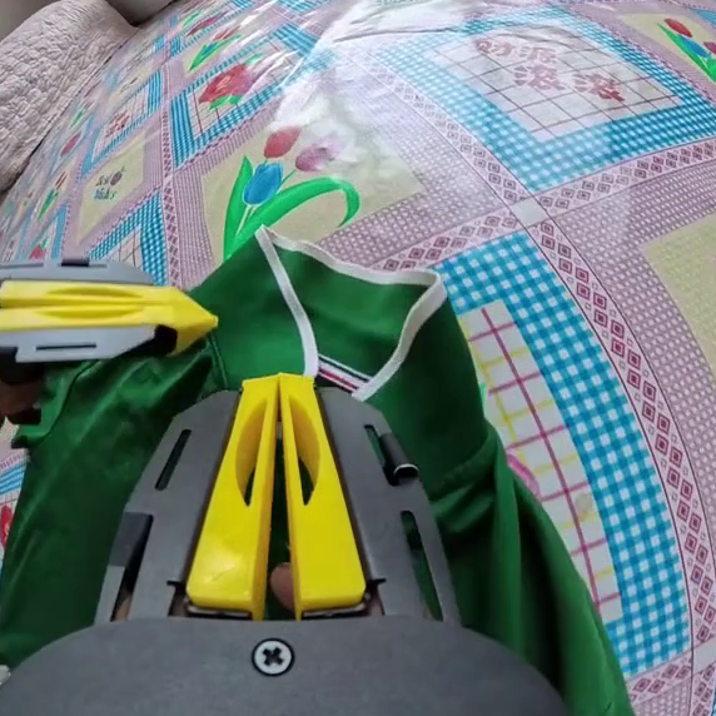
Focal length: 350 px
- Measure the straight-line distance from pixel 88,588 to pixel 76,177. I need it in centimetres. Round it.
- ~93cm
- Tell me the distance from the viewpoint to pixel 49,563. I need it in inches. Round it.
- ~11in
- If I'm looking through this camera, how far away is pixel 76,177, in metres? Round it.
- ~0.64m
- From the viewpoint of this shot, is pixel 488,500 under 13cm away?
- nope
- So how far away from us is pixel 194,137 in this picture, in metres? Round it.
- ~0.44m
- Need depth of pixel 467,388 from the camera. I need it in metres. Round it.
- ~0.18m
